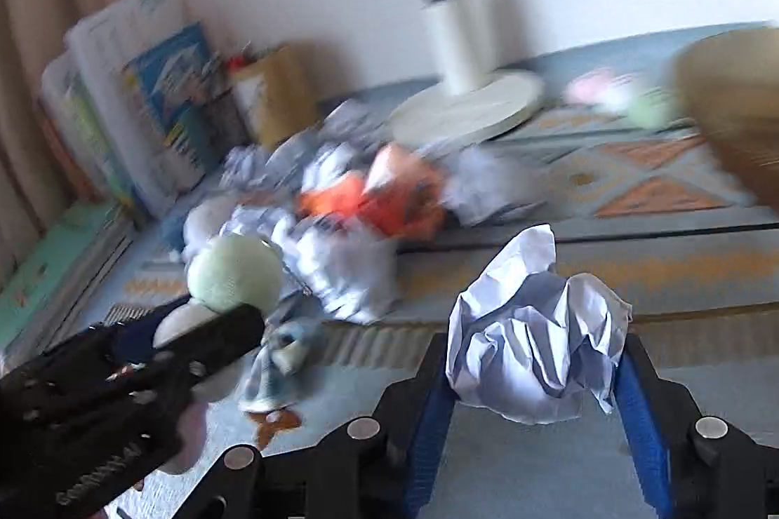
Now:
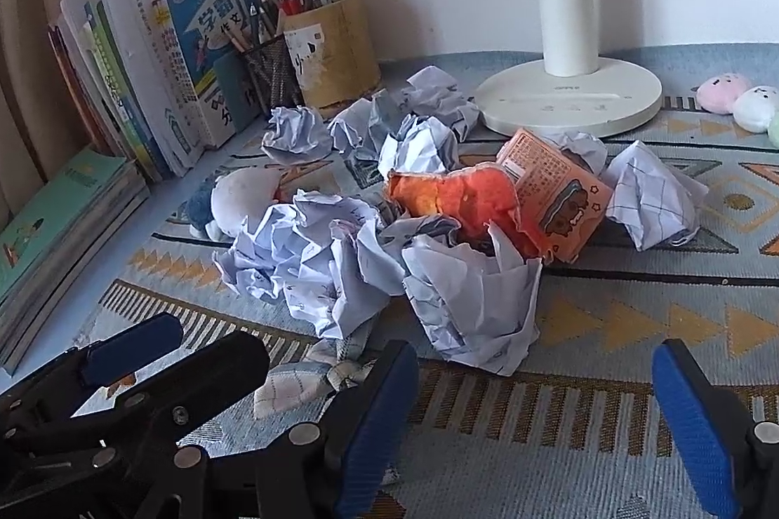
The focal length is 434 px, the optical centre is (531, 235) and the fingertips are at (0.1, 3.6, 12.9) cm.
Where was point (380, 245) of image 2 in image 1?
[287, 240]
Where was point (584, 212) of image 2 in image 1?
[432, 201]
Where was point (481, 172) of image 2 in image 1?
[345, 182]
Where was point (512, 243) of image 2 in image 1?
[371, 228]
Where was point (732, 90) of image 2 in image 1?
[601, 81]
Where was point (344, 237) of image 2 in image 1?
[266, 237]
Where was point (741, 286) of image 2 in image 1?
[566, 245]
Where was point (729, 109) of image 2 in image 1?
[597, 99]
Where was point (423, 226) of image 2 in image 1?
[315, 223]
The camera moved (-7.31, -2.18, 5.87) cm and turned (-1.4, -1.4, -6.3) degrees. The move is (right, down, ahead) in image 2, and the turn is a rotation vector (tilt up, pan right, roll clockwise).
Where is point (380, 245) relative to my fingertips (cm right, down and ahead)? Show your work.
In image 1: (287, 240)
Lens distortion: too large to triangulate
Depth by eye ≈ 16.1 cm
Right of the camera ≈ -5.9 cm
Down from the camera ≈ 0.4 cm
From the fingertips = (right, down, depth) − fingertips = (-5.9, 0.4, 16.1) − (0.1, 3.6, 12.9) = (-6.0, -3.2, 3.2) cm
If I closed now, would that point be between the fingertips? no
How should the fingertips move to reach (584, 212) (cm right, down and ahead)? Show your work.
In image 1: (432, 201)
Lens distortion: small
With the camera's turn undone = (432, 201) rotated by (1.4, 1.4, 6.3) degrees = (448, 180)
Parallax in x = 448 − 584 = -136 px
Pixels from centre = 448 − 531 = -83 px
Depth = (focal length × move right − pixels from centre × move ahead) / parallax = (434 × (-7.31) − (-83) × 5.87) / (-136) = (-3172.54 − (-487.21)) / (-136) = -2685.33 / (-136) = 19.7 cm
Right of the camera = (x − centre x) × depth / focal length = (584 − 531) × 19.7 / 434 = 2.4 cm
Down from the camera = (y − centre y) × depth / focal length = (212 − 235) × 19.7 / 434 = -1.0 cm
From the fingertips = (right, down, depth) − fingertips = (2.4, -1.0, 19.7) − (0.1, 3.6, 12.9) = (2.3, -4.6, 6.8) cm
If I closed now, would that point be between the fingertips? no
